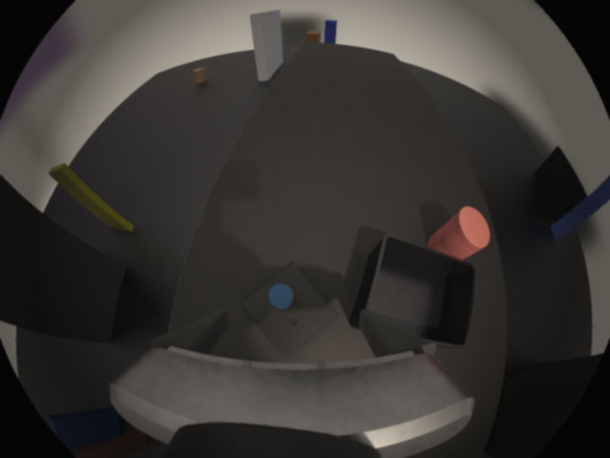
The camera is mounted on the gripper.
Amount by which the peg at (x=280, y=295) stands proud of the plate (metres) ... 0.022
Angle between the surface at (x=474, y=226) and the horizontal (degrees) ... 0
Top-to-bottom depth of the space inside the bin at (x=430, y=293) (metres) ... 0.052
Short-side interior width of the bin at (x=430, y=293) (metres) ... 0.092
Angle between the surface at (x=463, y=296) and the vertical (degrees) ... 0
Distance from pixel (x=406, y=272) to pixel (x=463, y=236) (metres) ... 0.086
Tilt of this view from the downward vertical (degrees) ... 27
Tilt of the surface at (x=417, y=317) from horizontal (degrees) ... 0
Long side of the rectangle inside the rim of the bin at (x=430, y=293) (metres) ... 0.123
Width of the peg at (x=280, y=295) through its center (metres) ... 0.025
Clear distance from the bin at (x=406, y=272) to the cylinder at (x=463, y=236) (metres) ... 0.010
